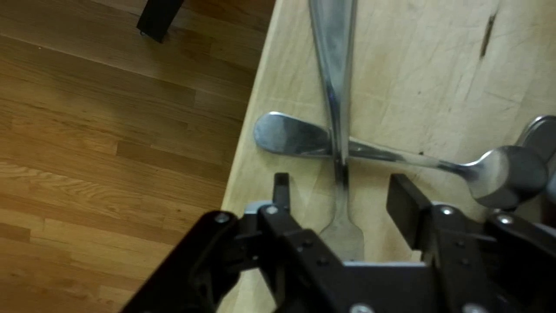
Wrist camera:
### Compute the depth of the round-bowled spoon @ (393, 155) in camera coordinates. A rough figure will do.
Close to 17 centimetres.

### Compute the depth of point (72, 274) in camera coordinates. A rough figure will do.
Close to 119 centimetres.

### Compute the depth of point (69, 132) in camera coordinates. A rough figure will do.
Close to 106 centimetres.

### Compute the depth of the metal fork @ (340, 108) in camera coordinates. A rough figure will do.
Close to 16 centimetres.

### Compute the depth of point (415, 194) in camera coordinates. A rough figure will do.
Close to 14 centimetres.

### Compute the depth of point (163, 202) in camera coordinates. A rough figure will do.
Close to 113 centimetres.

